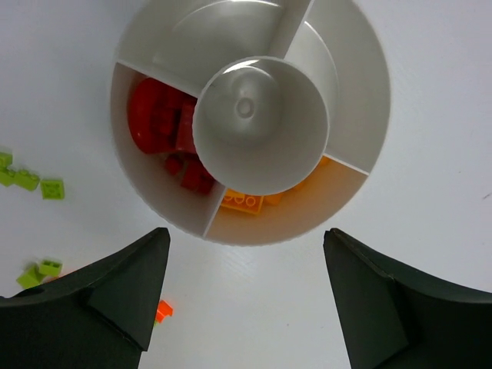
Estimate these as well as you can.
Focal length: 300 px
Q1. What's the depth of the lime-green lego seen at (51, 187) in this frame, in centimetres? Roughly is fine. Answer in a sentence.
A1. The distance from the camera to the lime-green lego seen at (51, 187) is 25 centimetres.

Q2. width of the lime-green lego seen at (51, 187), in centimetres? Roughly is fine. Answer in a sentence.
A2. Measured across, the lime-green lego seen at (51, 187) comes to 2 centimetres.

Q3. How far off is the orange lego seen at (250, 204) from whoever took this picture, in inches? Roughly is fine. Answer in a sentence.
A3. The estimated depth of the orange lego seen at (250, 204) from the camera is 8 inches.

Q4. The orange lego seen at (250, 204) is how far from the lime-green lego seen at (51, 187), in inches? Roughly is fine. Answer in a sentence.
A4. The orange lego seen at (250, 204) lies at a distance from the lime-green lego seen at (51, 187) of about 7 inches.

